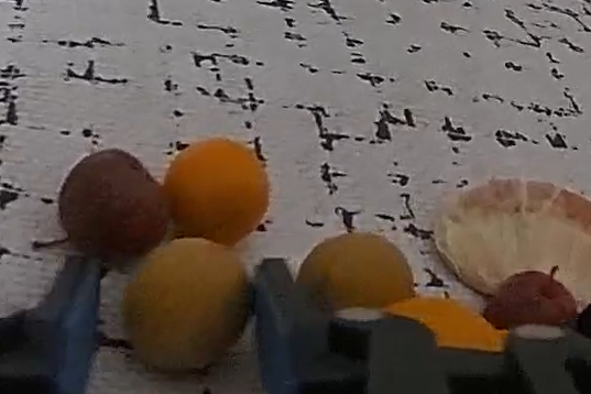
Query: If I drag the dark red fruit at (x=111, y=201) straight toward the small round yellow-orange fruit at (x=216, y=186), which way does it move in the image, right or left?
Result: right
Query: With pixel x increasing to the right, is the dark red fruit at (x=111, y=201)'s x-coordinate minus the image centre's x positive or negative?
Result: negative
